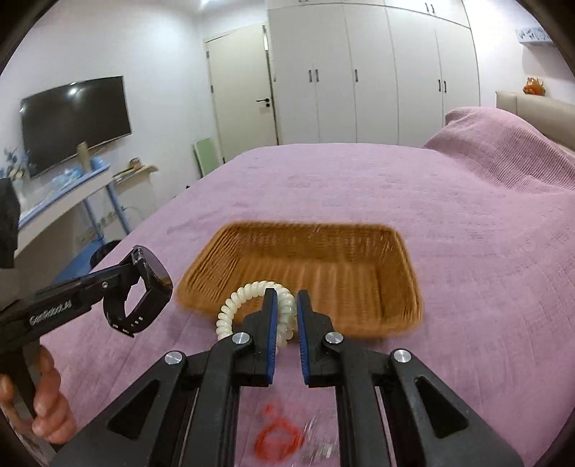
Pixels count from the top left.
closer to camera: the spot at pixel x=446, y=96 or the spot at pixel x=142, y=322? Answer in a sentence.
In the comparison between the spot at pixel x=446, y=96 and the spot at pixel x=142, y=322, the closer to the camera is the spot at pixel x=142, y=322.
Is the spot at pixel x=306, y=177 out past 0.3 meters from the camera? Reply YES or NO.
YES.
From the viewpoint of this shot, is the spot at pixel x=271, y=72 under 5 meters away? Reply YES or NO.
YES.
